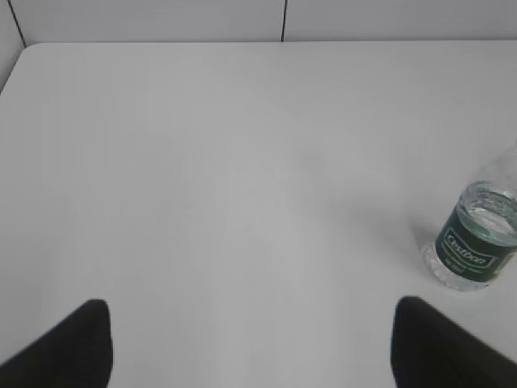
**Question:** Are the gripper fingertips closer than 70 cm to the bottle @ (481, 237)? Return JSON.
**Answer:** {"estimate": true}

